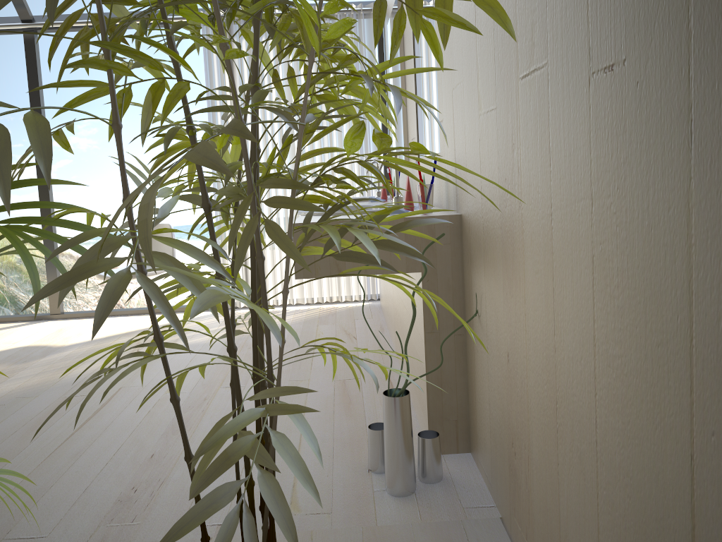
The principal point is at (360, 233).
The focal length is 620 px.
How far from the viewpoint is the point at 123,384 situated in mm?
2920

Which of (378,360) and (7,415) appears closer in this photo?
(7,415)

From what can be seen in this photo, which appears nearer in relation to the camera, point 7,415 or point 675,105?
point 675,105

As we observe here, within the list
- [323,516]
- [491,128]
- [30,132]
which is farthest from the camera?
[323,516]

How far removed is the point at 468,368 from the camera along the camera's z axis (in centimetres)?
198

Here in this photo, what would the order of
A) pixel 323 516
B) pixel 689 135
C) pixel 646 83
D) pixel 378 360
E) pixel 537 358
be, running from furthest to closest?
pixel 378 360 → pixel 323 516 → pixel 537 358 → pixel 646 83 → pixel 689 135

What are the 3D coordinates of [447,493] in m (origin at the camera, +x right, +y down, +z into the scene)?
(0.25, 0.74, 1.77)

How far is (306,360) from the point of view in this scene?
3.17 m

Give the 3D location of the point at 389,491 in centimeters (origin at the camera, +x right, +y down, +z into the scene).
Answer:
(8, 73, 178)

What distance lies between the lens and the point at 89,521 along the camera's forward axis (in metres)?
1.72

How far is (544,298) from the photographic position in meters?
1.18

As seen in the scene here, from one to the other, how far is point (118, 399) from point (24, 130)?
12385 mm

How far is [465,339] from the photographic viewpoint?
199 centimetres

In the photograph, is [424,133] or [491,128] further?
[424,133]

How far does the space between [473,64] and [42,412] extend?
87.8 inches

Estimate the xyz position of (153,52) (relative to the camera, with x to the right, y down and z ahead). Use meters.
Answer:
(-4.70, -4.09, 14.12)

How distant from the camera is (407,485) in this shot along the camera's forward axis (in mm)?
1763

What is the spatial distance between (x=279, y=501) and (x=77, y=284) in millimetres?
14611

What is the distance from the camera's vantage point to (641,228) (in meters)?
0.79

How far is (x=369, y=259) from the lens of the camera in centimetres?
81

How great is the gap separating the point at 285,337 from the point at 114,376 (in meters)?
0.97

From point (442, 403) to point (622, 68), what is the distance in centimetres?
142

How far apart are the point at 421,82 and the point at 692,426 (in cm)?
219
